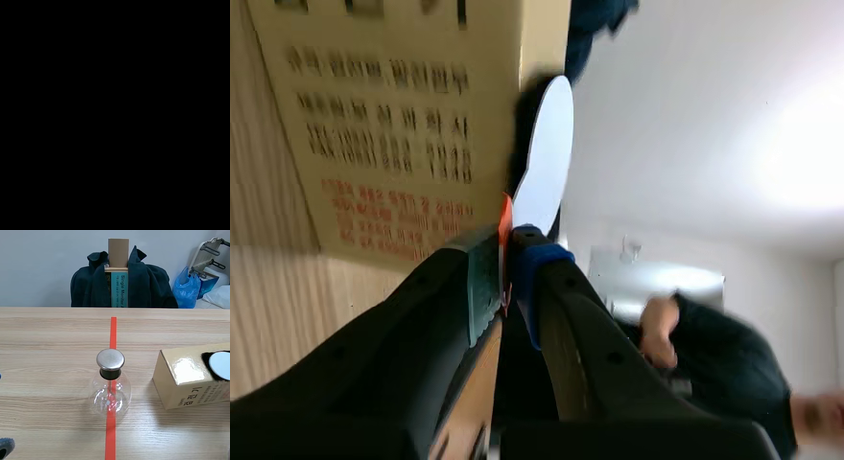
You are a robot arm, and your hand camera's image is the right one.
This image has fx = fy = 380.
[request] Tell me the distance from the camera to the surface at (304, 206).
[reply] 17.8 centimeters
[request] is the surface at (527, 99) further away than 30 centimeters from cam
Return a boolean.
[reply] false
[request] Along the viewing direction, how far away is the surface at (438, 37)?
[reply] 12.1 centimeters
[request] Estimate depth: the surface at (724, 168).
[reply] 167.2 centimeters
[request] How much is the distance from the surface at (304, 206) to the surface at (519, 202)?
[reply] 11.2 centimeters
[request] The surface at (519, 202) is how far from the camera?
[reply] 14.2 centimeters
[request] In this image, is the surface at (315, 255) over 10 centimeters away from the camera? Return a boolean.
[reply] true
